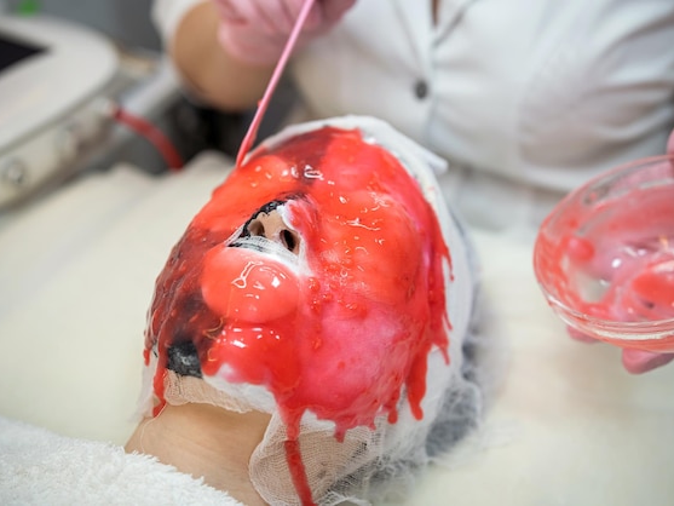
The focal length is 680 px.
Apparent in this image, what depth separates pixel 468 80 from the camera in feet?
2.40

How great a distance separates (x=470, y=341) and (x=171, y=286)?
0.96 feet

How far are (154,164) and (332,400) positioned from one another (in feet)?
2.51

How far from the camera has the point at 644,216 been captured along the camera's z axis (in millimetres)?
640

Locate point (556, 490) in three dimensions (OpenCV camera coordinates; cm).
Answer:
(17, 19, 53)

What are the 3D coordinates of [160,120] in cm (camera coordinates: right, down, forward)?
(-28, -21, 108)

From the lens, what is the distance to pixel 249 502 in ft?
1.55

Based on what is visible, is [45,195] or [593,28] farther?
[45,195]

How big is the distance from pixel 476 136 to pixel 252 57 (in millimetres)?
264

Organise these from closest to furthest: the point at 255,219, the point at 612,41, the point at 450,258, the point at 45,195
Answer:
the point at 255,219 < the point at 450,258 < the point at 612,41 < the point at 45,195

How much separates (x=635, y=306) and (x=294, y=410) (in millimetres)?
341

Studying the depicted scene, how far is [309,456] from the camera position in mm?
467

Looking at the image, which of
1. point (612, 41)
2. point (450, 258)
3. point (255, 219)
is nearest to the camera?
point (255, 219)

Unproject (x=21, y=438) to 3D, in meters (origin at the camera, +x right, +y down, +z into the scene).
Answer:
(-0.24, 0.14, 0.52)

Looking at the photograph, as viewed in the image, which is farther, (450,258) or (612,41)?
(612,41)

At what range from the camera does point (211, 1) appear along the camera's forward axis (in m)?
0.85

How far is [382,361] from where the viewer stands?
18.1 inches

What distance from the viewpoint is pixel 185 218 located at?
1.92ft

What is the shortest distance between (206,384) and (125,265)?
1.05 ft

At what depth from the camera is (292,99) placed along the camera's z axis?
93 cm

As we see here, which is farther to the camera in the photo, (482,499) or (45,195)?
(45,195)

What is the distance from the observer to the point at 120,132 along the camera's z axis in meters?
1.02

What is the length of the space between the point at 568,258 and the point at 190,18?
562 millimetres
